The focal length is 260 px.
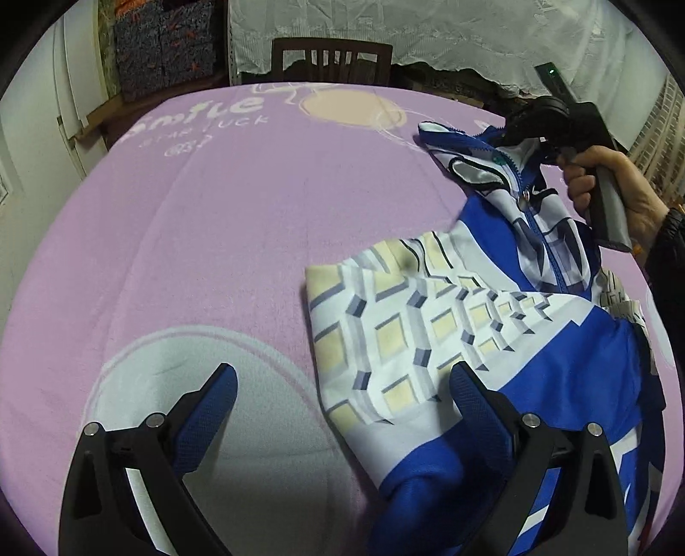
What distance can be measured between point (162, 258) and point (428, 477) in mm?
198

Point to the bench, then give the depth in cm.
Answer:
[193,223], 17.1 cm

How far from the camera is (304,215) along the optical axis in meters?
0.183

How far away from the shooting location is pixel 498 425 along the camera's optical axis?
0.066 metres

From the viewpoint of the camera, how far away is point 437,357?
0.407 ft

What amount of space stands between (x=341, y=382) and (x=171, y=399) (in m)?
0.088

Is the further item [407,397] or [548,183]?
[548,183]

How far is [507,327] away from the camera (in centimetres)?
13.3

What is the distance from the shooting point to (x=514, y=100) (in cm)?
74.7

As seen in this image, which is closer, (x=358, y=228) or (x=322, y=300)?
(x=322, y=300)

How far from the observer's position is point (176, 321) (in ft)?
0.423

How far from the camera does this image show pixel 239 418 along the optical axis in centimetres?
10.7

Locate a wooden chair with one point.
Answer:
(331, 60)

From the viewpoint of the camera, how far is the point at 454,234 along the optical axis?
16.7 cm

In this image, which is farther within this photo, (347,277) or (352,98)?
(352,98)

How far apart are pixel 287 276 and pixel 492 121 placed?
0.551m

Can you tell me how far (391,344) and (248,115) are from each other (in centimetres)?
34.4

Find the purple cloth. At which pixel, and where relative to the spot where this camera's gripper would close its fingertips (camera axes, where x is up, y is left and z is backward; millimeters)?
[214,192], offset (118, 109, -61)

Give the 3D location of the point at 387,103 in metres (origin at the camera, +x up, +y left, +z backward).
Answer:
(0.305, -0.069, -0.345)

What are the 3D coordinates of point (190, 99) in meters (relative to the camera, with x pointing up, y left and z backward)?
(0.356, 0.286, -0.327)

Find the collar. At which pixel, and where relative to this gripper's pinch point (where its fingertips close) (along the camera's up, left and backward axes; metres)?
[479,166], offset (0.159, -0.134, -0.086)
